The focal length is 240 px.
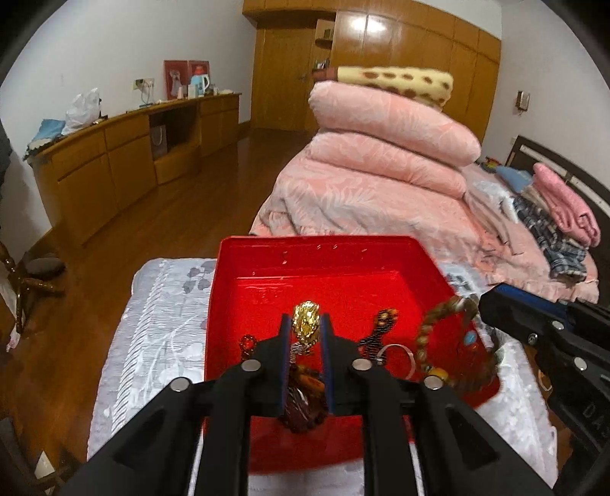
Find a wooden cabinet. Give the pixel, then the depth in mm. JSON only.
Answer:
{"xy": [114, 160], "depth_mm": 940}

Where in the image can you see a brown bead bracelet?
(435, 324)

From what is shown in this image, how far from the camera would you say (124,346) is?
18.9 cm

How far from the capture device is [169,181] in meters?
1.52

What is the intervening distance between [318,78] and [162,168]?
1290 millimetres

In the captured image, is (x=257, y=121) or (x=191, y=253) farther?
(x=257, y=121)

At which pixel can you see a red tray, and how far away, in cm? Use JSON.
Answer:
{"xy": [317, 242], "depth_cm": 27.2}

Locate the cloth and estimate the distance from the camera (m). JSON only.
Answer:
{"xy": [153, 324], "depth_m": 0.218}

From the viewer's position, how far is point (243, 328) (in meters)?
0.24

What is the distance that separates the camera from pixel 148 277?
27.2 cm

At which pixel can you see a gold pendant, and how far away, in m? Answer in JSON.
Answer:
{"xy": [306, 330], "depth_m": 0.113}

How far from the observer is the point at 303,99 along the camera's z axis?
286.7cm

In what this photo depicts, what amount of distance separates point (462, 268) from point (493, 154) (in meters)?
3.01

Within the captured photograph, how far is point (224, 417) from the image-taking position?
0.166ft

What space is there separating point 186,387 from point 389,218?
25.39 inches

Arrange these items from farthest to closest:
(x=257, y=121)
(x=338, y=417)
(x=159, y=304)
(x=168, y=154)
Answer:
(x=257, y=121)
(x=168, y=154)
(x=159, y=304)
(x=338, y=417)

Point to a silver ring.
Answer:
[397,355]

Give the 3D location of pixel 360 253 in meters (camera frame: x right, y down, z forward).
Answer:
(0.070, -0.008, 0.294)

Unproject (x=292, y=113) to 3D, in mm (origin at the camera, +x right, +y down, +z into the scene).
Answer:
(-184, -2220, 3048)

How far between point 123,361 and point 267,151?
2460 mm

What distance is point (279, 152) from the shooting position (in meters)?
2.30

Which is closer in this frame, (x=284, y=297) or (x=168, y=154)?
(x=284, y=297)

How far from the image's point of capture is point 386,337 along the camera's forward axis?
248 millimetres
